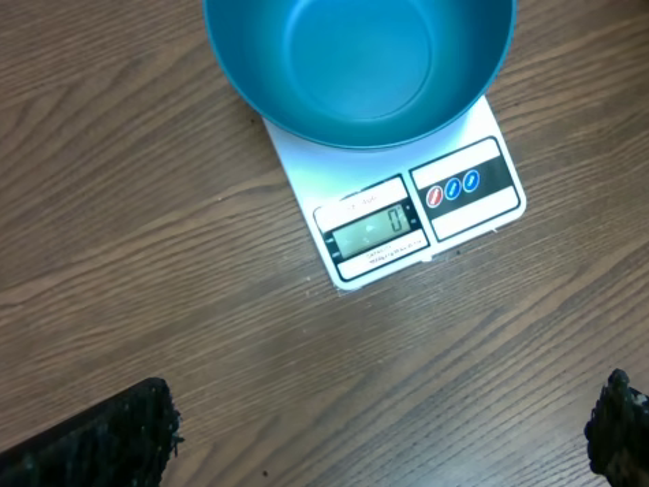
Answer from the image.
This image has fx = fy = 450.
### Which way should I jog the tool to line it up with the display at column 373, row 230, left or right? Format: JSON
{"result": "left"}

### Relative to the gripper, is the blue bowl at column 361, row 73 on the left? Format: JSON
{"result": true}

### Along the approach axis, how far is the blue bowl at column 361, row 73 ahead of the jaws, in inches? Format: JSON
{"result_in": 10.3}

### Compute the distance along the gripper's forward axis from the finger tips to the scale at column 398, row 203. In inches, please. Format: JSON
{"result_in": 8.8}

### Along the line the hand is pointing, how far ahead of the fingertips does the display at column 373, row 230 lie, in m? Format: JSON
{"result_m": 0.215}

